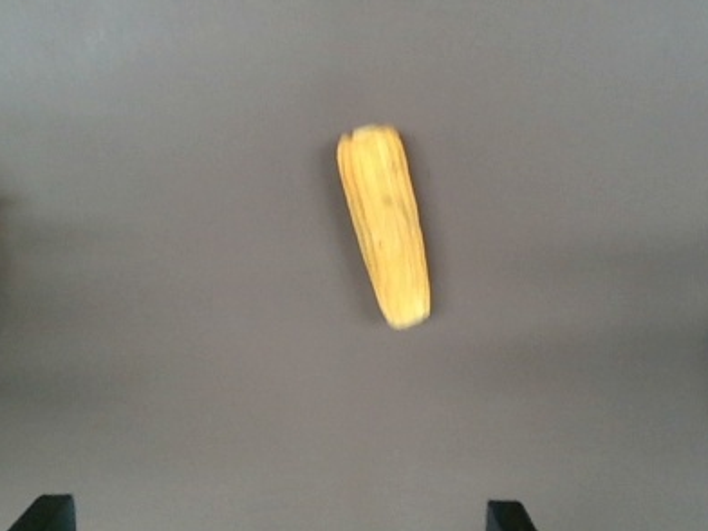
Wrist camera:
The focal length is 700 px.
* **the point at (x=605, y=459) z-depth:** 24.3 in.
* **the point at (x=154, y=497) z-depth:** 24.9 in.
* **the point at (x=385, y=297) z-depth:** 21.6 in.
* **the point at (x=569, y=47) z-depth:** 21.2 in.
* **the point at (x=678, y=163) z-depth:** 21.9 in.
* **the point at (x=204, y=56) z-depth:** 21.3 in.
